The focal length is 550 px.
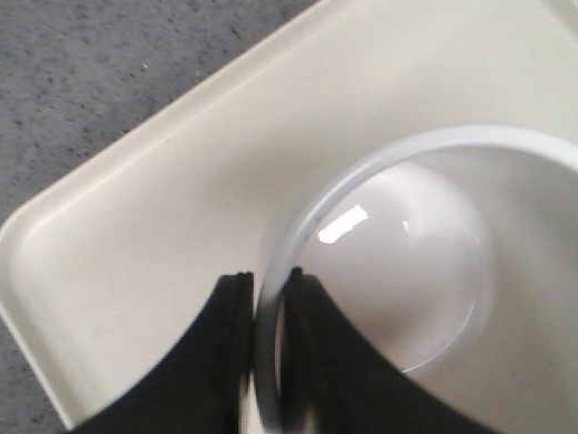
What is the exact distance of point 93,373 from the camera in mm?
256

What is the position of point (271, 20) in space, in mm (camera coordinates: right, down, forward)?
(-9, -101, 277)

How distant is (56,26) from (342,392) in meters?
0.270

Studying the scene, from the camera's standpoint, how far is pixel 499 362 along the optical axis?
0.180 metres

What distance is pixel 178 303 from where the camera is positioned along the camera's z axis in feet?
0.851

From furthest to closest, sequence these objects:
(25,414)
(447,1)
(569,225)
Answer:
(447,1) > (25,414) > (569,225)

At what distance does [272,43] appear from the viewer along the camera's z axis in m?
0.264

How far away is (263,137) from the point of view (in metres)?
0.268

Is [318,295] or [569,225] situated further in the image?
[569,225]

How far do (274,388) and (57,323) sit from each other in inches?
7.03

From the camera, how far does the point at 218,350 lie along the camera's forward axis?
8.7 cm

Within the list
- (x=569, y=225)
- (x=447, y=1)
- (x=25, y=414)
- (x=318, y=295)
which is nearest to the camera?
(x=318, y=295)

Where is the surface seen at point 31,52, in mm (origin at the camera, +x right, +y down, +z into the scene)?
(-133, -85, 277)

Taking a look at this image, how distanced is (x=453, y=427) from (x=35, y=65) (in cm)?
27.6

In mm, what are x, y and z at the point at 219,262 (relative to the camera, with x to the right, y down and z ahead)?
(-33, 22, 262)

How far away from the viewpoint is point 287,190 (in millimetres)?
265

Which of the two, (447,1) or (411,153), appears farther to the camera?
(447,1)

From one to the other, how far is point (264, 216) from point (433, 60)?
4.48 inches

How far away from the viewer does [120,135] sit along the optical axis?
0.269 metres

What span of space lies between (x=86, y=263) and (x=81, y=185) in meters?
0.038

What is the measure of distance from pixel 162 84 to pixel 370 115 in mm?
106

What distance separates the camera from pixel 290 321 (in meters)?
0.106

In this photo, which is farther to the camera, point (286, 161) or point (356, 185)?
point (286, 161)
